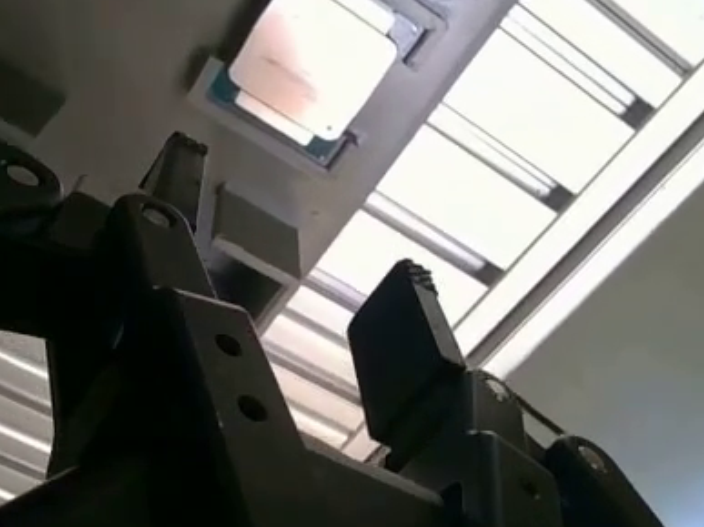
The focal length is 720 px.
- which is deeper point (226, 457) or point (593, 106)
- Point (593, 106) lies farther out.
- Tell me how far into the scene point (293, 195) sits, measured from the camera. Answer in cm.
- Roughly 26.0 cm.
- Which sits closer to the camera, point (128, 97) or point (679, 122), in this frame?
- point (128, 97)
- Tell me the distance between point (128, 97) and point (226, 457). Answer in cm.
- roughly 19.1 cm
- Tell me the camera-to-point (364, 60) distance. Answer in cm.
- I'd say 22.4 cm.
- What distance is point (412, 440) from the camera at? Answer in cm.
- About 12.1 cm.
